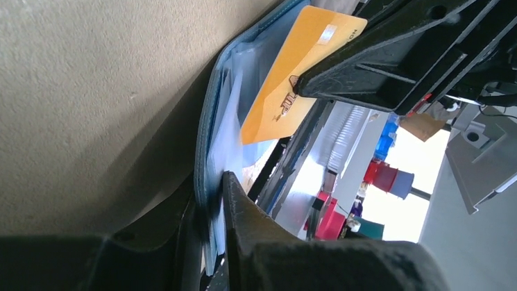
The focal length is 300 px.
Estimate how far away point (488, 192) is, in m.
0.619
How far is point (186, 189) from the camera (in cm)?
11.1
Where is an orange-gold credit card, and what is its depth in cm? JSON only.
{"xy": [325, 28], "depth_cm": 14.2}
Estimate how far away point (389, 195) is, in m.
2.723
